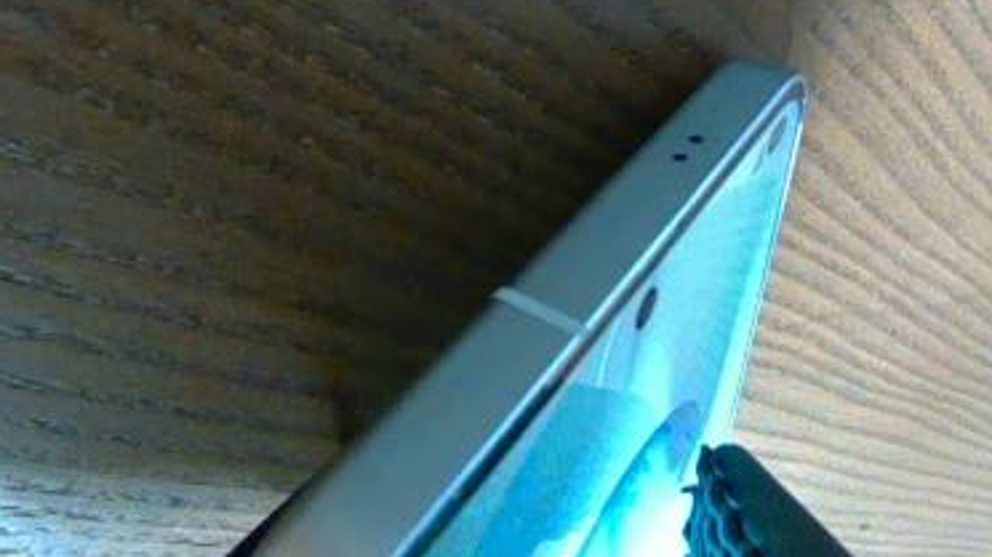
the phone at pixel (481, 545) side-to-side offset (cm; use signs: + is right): -0.3
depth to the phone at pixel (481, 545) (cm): 6.3
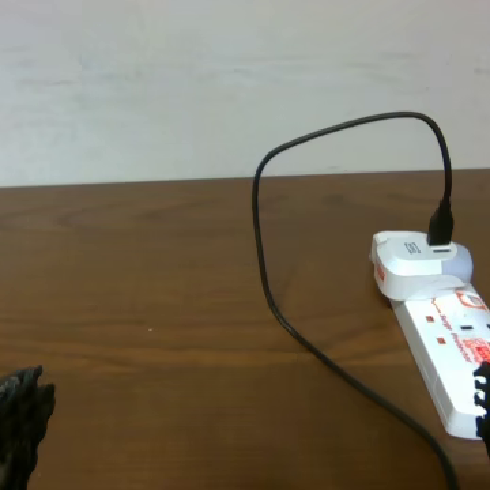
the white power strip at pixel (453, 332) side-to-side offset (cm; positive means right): 13.5
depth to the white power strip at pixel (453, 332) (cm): 29.7
